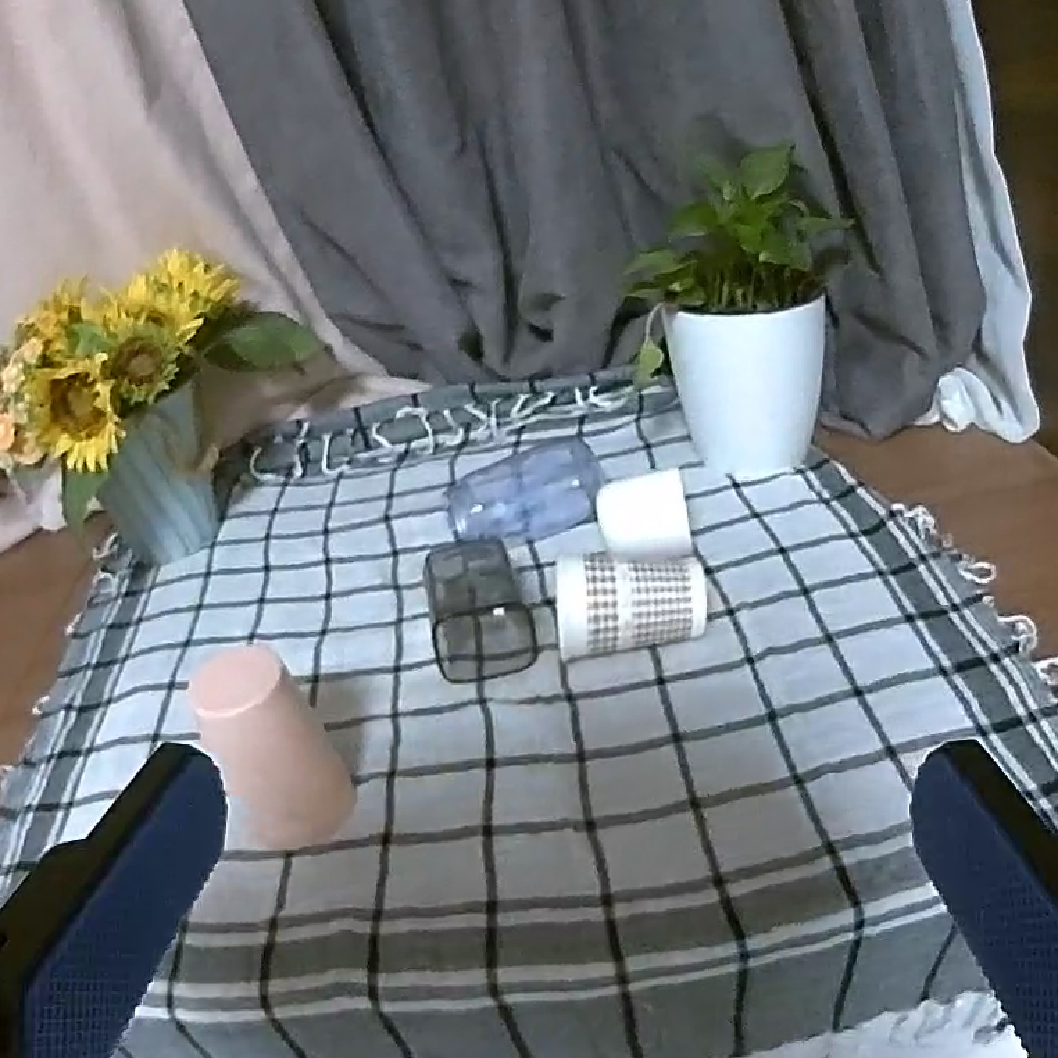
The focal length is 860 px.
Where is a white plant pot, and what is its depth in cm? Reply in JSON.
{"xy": [750, 375], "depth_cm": 66.9}
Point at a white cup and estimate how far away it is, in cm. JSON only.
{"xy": [642, 513], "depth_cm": 61.0}
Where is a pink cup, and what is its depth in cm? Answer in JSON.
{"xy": [272, 751], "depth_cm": 41.6}
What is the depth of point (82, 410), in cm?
59.9
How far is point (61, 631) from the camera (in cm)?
68.0
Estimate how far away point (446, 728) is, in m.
0.52
